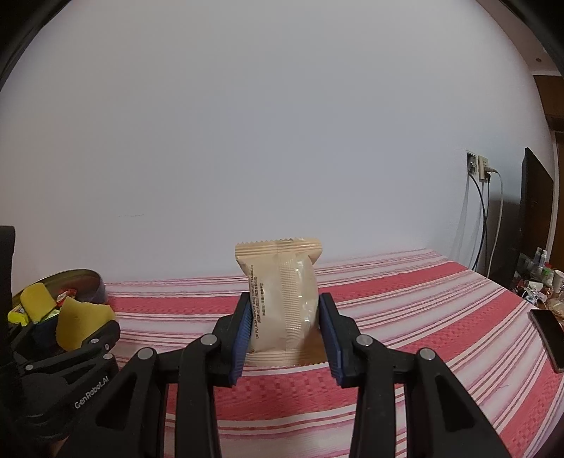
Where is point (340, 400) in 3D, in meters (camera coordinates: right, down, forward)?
(0.065, 0.175, 0.186)

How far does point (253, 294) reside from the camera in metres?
0.110

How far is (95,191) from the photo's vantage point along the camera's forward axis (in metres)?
0.329

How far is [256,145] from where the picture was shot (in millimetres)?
352

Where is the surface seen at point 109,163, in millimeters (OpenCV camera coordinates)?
(-338, -149, 314)

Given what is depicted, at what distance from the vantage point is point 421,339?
0.794ft

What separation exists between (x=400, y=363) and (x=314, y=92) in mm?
403

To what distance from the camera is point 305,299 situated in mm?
110

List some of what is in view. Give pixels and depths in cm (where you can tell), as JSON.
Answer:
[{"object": "beige snack packet", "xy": [282, 299], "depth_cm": 10.9}, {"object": "black monitor", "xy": [536, 211]}, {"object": "tin", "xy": [83, 278]}, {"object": "dark phone", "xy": [550, 335]}]

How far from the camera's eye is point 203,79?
28.8 centimetres

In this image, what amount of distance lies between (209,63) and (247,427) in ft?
1.699

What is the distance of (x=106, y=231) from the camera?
36.7cm

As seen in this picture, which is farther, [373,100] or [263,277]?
[373,100]

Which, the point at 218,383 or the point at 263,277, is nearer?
the point at 218,383

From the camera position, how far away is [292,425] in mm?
161

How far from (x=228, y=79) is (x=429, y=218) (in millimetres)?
542

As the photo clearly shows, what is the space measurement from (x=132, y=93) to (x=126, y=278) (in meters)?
0.404

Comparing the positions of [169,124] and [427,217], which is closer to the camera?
[169,124]
